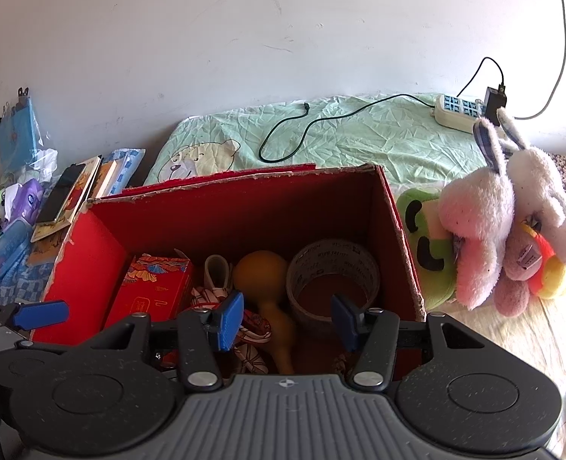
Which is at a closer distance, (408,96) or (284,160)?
(284,160)

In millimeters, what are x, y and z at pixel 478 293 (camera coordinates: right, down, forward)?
(165, 55, 192)

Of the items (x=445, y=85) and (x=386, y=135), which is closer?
(x=386, y=135)

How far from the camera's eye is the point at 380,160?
0.417 meters

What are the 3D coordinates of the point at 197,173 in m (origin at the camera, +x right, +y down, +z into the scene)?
(-0.145, -0.095, 0.458)

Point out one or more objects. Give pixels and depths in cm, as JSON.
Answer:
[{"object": "tape roll", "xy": [334, 269], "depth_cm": 29.6}, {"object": "power strip", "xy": [456, 113], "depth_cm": 43.1}, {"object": "plush toys", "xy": [507, 224], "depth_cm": 18.0}, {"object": "green sheet", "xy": [363, 137], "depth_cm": 46.1}]

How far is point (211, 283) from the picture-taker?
0.264 metres

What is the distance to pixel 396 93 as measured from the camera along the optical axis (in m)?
0.548

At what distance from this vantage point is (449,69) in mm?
481

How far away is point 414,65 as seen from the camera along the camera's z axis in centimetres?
49.1

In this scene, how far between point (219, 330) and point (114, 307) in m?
0.236

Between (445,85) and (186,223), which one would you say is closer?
(186,223)

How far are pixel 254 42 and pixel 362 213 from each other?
0.446 meters

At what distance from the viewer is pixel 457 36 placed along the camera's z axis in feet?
1.360

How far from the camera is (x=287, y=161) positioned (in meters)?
0.446

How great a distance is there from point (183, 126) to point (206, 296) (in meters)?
0.476

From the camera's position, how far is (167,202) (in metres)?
0.248

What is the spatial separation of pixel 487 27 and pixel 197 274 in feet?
2.453
